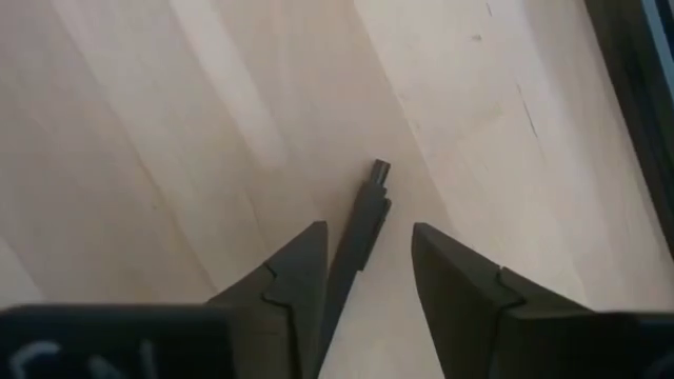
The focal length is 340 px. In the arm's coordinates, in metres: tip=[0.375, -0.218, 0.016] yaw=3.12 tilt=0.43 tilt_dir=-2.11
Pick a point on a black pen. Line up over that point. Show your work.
Black pen: pixel (359, 227)
Going straight down, the gripper lands at: (350, 236)
Error right in the image ≈ 0.004 m
Error up in the image ≈ 0.003 m
Image right, in the arm's axes = (cos(yaw), sin(yaw)) = (cos(3.12), sin(3.12)) = (-1.000, 0.022)
Image up, in the arm's axes = (-sin(yaw), cos(yaw)) = (-0.022, -1.000)
Move = error right · image right + error up · image up = 0.004 · (-1.000, 0.022) + 0.003 · (-0.022, -1.000) = (-0.004, -0.003) m
Target = tip + move = (0.375, -0.218) + (-0.004, -0.003) = (0.371, -0.221) m
Distance to move = √((-0.004)² + (-0.003)²) = 0.005 m
Lined up before moving (within 0.02 m)? 0.005 < 0.02, so yes
